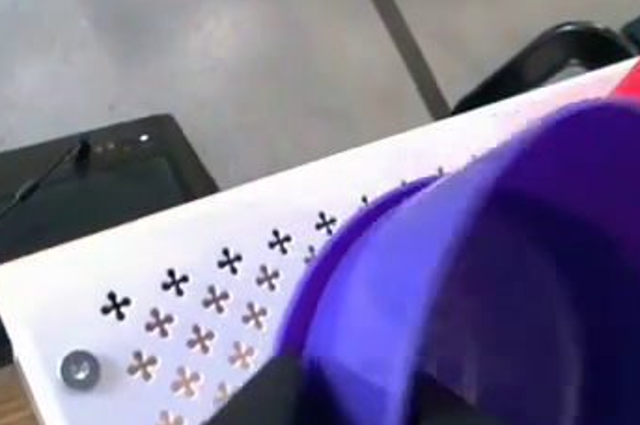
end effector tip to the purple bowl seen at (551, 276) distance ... 7.1 cm
